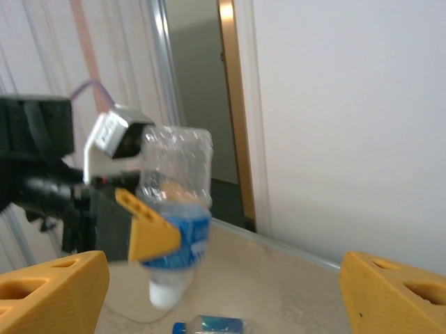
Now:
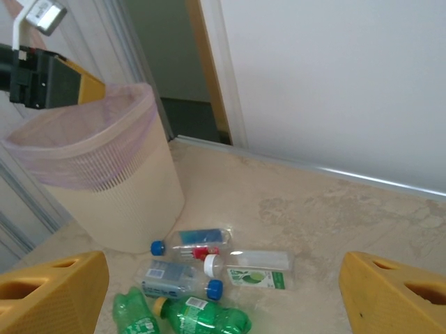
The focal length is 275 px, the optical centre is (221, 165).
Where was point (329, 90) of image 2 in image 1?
[353, 197]
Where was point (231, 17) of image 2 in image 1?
[269, 124]
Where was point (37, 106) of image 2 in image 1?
moved
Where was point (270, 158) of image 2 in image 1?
[293, 251]
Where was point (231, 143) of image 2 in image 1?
[255, 231]
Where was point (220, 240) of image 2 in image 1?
[241, 331]
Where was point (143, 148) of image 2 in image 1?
hidden
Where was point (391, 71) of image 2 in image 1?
[410, 188]
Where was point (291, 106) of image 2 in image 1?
[317, 205]
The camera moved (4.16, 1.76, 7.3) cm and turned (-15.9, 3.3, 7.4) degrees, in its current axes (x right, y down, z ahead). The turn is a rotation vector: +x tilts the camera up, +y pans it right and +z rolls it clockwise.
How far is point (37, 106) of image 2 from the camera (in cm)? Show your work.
In image 1: it moved, so can't triangulate
Depth by eye ≈ 32.0 cm
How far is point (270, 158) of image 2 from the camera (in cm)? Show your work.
In image 1: (293, 251)
Lens distortion: small
Without the rotation = (293, 251) rotated by (15.9, -3.3, -7.4) degrees = (279, 163)
Parallax in x = 279 − 270 = 9 px, too small to triangulate
Depth by eye ≈ 78.0 cm
